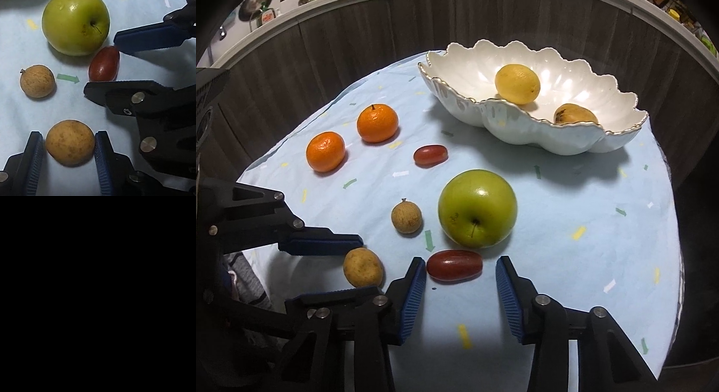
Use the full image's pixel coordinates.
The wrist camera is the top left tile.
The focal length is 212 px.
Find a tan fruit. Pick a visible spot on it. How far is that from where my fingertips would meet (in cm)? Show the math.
Where the fingertips would meet: at (67, 139), depth ≈ 13.1 cm
Tan fruit: at (69, 142), depth ≈ 10.5 cm
Forward = object depth - fingertip depth = 10.5 - 13.1 = -2.6 cm
Right of the fingertips ≈ 0.1 cm
Down from the fingertips ≈ -0.5 cm
Straight-line distance = √(forward² + right² + down²) = √((-2.6)² + 0.1² + (-0.5)²) = 2.6 cm
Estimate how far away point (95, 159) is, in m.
0.118
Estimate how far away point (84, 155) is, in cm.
10.9
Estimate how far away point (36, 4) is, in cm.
19.1
